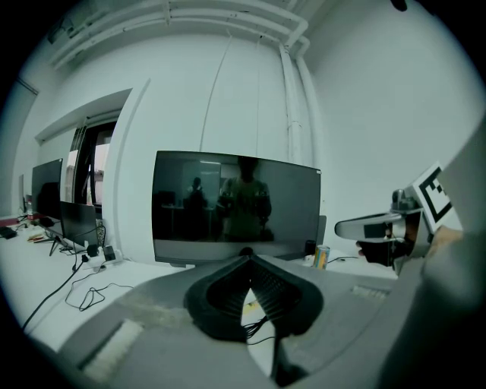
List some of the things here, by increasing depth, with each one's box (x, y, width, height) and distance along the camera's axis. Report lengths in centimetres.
black computer monitor: [152, 151, 168, 113], 33.2 cm
blue and orange can: [314, 245, 16, 24], 36.2 cm

